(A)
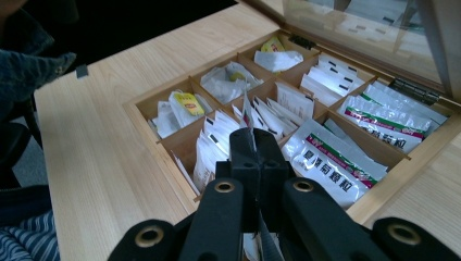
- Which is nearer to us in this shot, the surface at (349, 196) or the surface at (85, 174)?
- The surface at (349, 196), it seems.
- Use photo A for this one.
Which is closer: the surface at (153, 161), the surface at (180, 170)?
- The nearer one is the surface at (180, 170).
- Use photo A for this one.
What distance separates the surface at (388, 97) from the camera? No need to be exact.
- That's 0.21m.
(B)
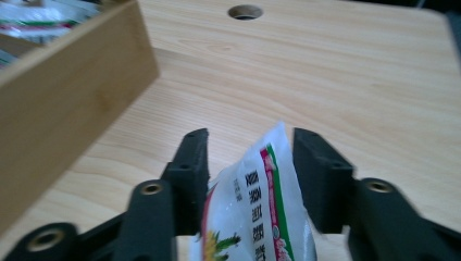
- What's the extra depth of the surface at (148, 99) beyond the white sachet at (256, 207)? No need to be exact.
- Approximately 0.13m.
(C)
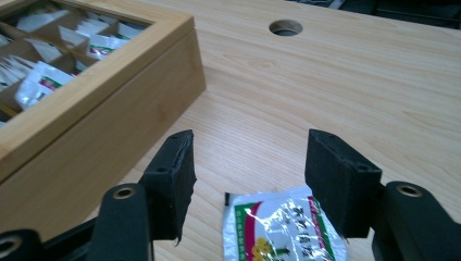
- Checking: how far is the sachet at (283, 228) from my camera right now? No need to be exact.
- It's about 0.17m away.
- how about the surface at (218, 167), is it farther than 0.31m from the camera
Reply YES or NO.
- NO.
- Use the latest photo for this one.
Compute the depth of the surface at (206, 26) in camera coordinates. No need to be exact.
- The depth is 0.37m.
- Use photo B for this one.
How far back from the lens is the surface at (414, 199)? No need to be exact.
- Somewhere near 0.15m.
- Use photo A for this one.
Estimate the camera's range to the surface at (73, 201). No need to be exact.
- 0.26m, roughly.
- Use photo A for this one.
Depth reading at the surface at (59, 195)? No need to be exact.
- Roughly 0.27m from the viewpoint.
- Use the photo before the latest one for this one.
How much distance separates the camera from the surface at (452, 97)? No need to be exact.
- The depth is 0.21m.
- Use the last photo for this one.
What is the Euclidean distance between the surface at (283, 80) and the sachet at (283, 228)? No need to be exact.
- Estimated: 0.17m.
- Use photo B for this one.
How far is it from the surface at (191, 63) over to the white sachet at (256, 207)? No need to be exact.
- Approximately 0.20m.
